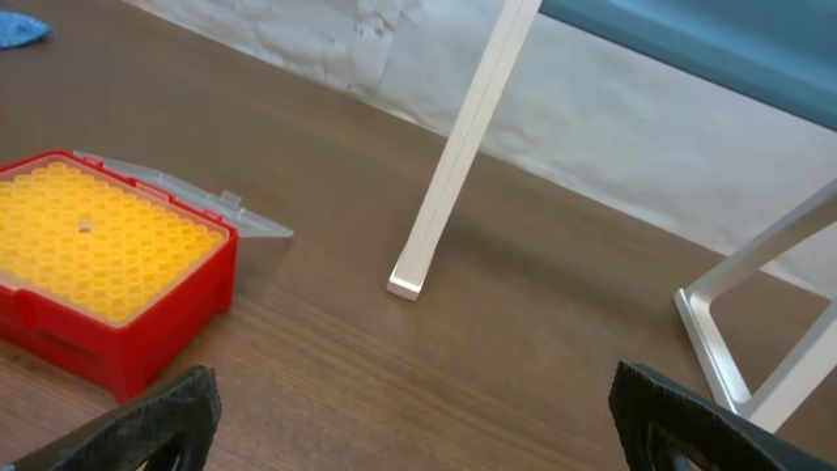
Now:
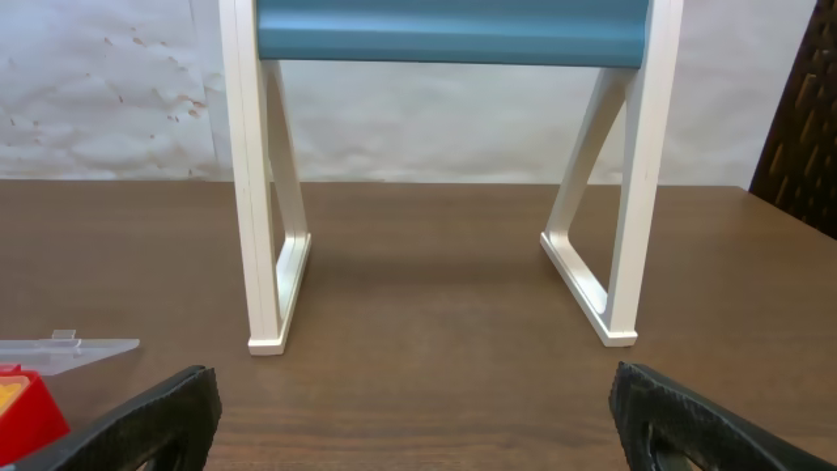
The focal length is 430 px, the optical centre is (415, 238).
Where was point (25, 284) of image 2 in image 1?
[199, 136]
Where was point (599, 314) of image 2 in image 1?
[734, 402]
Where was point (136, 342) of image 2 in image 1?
[290, 232]
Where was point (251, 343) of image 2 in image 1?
[392, 279]
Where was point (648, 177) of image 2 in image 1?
out of view
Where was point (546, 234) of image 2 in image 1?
[685, 293]
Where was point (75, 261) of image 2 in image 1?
[241, 131]
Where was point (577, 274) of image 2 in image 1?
[715, 349]
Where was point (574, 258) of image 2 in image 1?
[714, 332]
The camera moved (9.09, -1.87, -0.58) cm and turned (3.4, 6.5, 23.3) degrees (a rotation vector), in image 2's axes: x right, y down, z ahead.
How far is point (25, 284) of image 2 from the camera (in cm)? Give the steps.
Same point in image 1: (199, 136)
Lens distortion: small
With the camera's turn undone = (199, 136) rotated by (-3.4, -6.5, -23.3) degrees = (117, 265)
Shift in x = 117 - 25 = 92 px
Pixels from centre = 117 - 415 = -298 px
Depth = (focal length · move right - pixels from centre · move ahead) / shift = (430 · 9.09 - (-298) · (-0.58)) / 92 = (3908.7 - 172.84) / 92 = 3735.86 / 92 = 40.6 cm
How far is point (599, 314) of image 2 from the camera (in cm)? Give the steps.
Same point in image 1: (734, 402)
Lens distortion: small
With the camera's turn undone = (734, 402) rotated by (-3.4, -6.5, -23.3) degrees = (709, 294)
Shift in x = 709 - 599 = 110 px
Pixels from centre = 709 - 415 = 294 px
Depth = (focal length · move right - pixels from centre · move ahead) / shift = (430 · 9.09 - 294 · (-0.58)) / 110 = (3908.7 - (-170.52)) / 110 = 4079.22 / 110 = 37.1 cm
